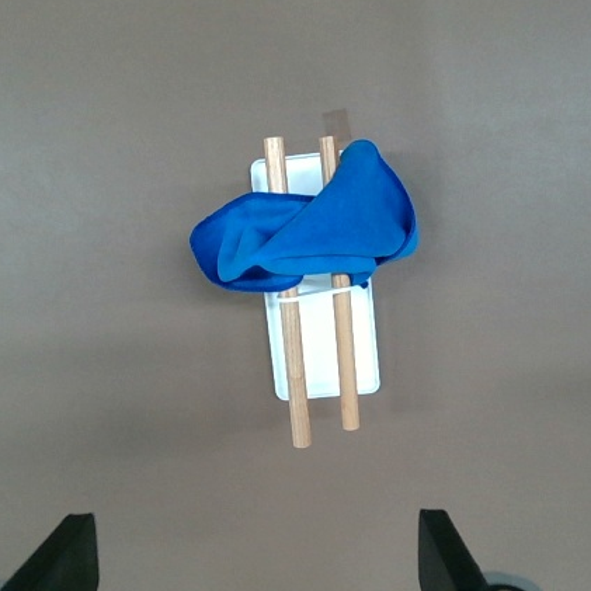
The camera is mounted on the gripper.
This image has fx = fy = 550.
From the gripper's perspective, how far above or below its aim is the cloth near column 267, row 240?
Up 96 millimetres.
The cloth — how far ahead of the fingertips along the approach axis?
227 millimetres.
